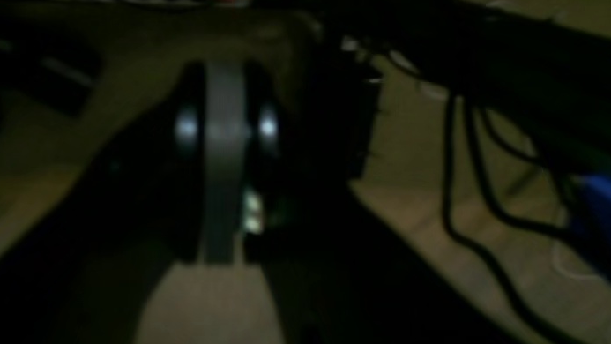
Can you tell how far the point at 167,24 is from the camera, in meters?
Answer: It's roughly 0.651 m from the lens.
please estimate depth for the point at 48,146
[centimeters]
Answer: 69.0 cm, roughly.
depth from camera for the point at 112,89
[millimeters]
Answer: Maybe 674 mm.
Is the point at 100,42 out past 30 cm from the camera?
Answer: Yes.
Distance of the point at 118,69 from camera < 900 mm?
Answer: Yes.
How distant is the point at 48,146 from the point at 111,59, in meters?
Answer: 0.175 m
